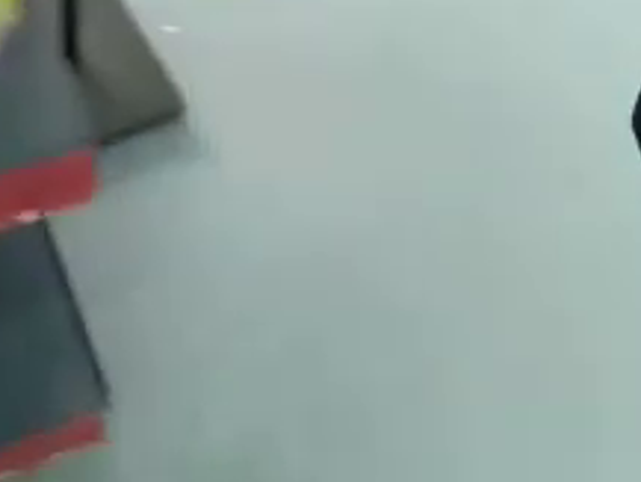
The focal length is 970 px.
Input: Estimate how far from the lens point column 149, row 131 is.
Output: 134.4 centimetres.
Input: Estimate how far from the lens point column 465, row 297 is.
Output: 136.3 centimetres.
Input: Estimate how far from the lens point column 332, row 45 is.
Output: 150.5 centimetres.
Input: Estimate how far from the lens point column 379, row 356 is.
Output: 128.7 centimetres.
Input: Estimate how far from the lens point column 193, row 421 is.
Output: 117.4 centimetres.
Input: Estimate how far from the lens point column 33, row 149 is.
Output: 66.2 centimetres.
